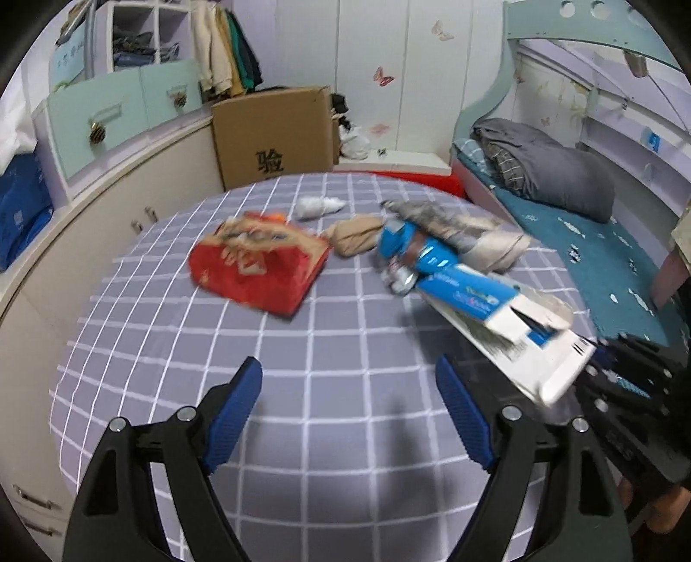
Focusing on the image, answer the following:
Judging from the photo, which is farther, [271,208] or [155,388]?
[271,208]

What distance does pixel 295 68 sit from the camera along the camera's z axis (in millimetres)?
1142

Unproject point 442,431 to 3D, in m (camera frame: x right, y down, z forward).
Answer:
(0.059, 0.089, 0.141)

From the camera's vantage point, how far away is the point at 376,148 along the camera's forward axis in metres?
1.548

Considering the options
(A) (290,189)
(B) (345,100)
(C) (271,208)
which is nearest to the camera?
(C) (271,208)

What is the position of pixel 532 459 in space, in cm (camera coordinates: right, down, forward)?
(5.1, 4.7, 4.8)

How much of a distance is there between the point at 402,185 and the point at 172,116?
0.910m

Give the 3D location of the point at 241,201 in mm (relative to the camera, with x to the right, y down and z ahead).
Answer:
(-156, -127, 350)

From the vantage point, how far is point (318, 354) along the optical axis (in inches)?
7.18

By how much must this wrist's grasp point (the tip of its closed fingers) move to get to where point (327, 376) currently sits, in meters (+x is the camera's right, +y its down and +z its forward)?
(-0.014, 0.024, 0.040)

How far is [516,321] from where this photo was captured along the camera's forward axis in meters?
0.125

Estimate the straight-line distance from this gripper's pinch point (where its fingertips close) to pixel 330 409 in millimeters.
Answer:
48

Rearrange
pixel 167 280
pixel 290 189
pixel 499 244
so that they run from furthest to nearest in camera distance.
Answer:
pixel 290 189 → pixel 167 280 → pixel 499 244

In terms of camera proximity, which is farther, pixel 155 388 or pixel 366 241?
pixel 366 241

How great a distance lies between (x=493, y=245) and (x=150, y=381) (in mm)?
307

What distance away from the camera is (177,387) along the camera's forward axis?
0.512 feet

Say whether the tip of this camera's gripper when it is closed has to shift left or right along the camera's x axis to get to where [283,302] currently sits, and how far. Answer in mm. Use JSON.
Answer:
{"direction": "left", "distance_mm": 49}

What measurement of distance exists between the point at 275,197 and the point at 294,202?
0.119 ft

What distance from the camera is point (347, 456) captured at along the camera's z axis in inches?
5.21

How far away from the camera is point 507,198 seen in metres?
1.039

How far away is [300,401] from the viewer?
0.514 feet

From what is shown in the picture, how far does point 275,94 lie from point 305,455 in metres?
1.021

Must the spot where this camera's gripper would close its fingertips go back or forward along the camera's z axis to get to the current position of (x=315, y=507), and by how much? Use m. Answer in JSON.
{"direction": "back", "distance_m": 0.022}

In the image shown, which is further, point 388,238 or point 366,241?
point 366,241

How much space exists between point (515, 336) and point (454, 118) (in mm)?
1786

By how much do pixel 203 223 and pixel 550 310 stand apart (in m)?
0.379

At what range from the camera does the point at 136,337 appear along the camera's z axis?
0.183 m
